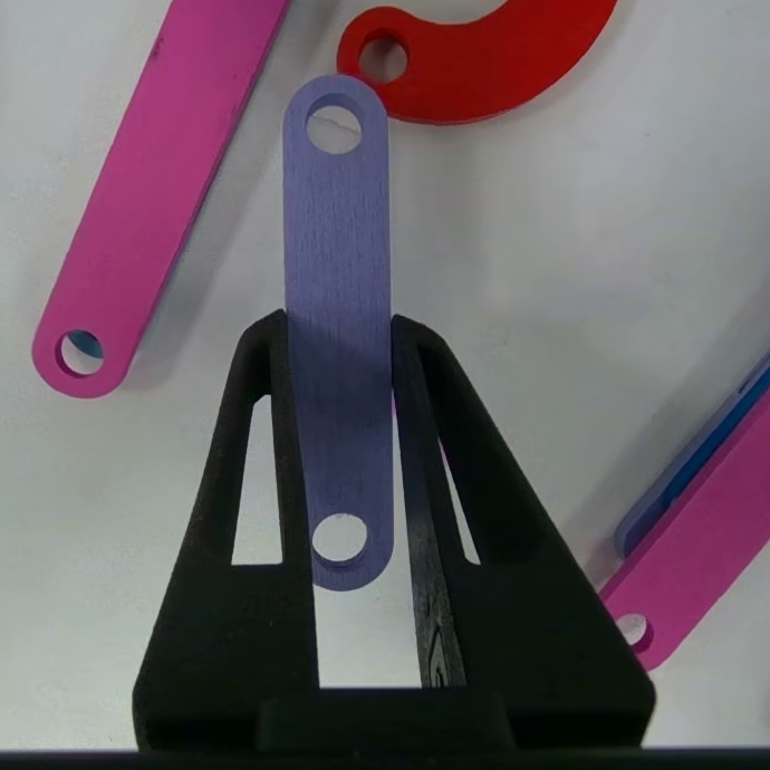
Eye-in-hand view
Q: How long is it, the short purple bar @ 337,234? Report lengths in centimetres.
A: The actual length of the short purple bar @ 337,234 is close to 9.1 centimetres.
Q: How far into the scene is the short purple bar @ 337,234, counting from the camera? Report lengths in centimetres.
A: The range from the camera to the short purple bar @ 337,234 is 12.3 centimetres.
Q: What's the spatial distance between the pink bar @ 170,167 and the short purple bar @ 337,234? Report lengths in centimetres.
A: The estimated distance from the short purple bar @ 337,234 to the pink bar @ 170,167 is 3.7 centimetres.
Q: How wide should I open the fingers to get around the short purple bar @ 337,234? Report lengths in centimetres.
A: The short purple bar @ 337,234 is roughly 1.8 centimetres across.
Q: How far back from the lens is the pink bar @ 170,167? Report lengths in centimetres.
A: The distance between the camera and the pink bar @ 170,167 comes out to 13.7 centimetres.
